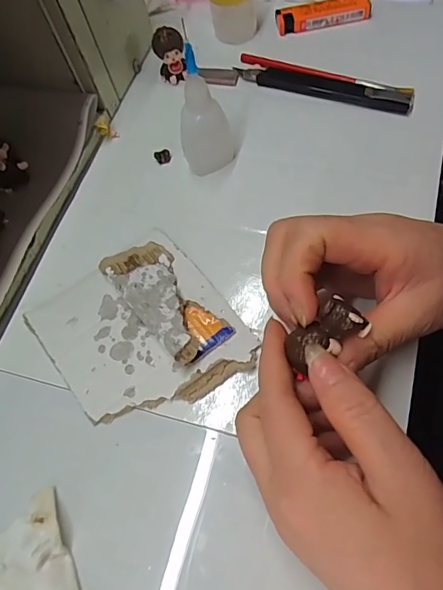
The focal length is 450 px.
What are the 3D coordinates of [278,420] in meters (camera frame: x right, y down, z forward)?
(0.024, 0.053, 0.187)

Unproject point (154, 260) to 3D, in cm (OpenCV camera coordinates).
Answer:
(-4.4, -2.2, 29.9)

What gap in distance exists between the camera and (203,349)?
0.27 m

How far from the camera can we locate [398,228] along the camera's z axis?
0.676 feet

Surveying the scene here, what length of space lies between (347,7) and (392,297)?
11.79 inches

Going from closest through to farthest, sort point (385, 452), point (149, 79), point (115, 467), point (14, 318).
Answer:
point (385, 452) → point (115, 467) → point (14, 318) → point (149, 79)

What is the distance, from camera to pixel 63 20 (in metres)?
0.30

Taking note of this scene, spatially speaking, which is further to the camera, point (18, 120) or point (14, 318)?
point (18, 120)

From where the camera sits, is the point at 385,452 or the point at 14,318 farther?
the point at 14,318

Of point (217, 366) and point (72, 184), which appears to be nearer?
point (217, 366)

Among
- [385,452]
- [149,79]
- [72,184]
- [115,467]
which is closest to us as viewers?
[385,452]

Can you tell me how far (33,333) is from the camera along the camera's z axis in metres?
0.29

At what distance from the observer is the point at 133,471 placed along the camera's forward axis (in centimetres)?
24.8

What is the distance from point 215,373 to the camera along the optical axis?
0.857 ft

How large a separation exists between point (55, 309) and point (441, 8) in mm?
409

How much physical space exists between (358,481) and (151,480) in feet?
0.40

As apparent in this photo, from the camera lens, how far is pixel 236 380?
26.2cm

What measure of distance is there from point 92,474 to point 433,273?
207 mm

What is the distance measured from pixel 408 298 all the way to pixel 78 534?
0.21 meters

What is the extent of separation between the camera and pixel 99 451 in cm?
25.4

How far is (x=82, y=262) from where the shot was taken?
311mm

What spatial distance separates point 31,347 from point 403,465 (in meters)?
0.23

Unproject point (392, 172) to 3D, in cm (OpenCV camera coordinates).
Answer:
(12.3, -8.8, 31.9)
